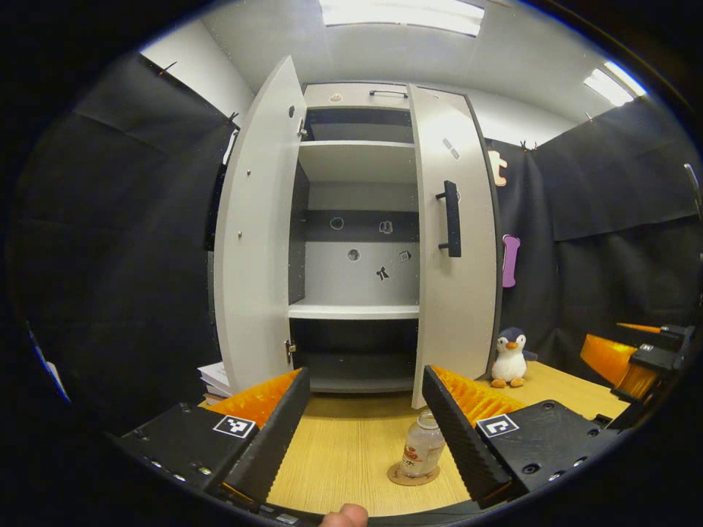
Locate the cabinet with one point. (x=354, y=234)
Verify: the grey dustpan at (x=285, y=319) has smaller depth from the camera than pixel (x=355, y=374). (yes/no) This photo doesn't show any grey dustpan.
Estimate the true distance between pixel (x=294, y=195) and pixel (x=236, y=410). (in m) 0.56 m
